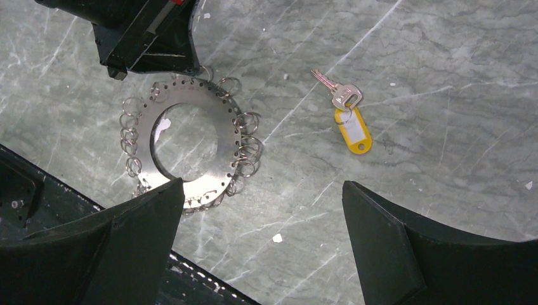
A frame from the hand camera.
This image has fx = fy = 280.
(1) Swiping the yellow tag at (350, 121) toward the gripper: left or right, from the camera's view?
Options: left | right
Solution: left
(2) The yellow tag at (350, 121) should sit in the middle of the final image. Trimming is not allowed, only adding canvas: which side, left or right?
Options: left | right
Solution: right
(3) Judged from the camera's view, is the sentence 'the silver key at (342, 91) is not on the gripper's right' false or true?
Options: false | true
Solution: false
